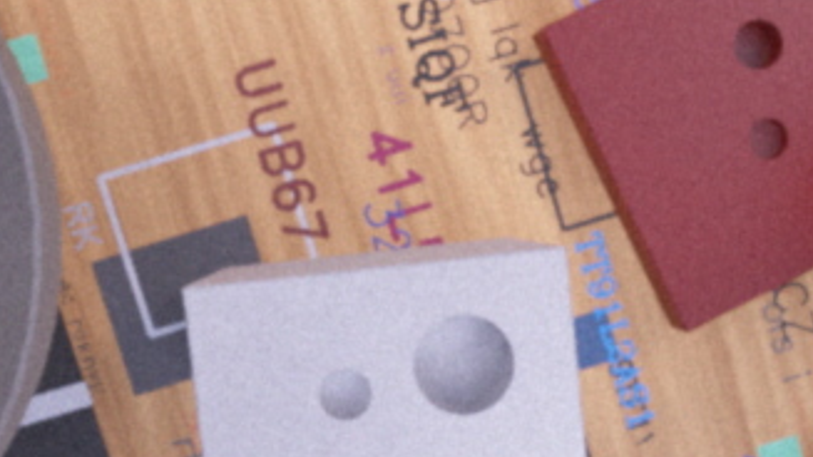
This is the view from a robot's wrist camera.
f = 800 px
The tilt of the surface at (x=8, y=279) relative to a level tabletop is 38 degrees.
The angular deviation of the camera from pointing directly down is 5 degrees.
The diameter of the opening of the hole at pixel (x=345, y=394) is 1cm.
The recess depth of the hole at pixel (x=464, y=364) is 1cm.
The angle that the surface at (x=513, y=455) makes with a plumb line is 90 degrees.
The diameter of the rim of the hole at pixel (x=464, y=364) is 2cm.
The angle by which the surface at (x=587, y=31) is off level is 0 degrees.
